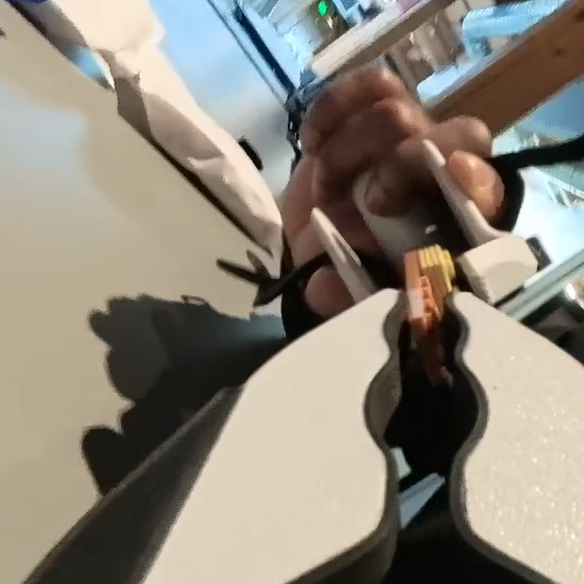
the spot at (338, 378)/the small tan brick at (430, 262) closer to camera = The spot at (338, 378)
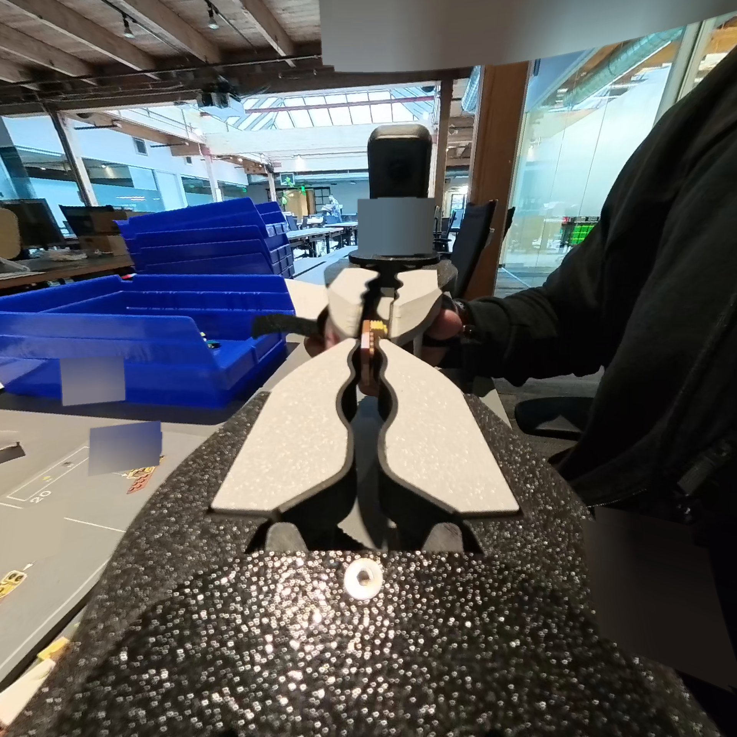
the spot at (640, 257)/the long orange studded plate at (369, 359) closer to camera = The long orange studded plate at (369, 359)
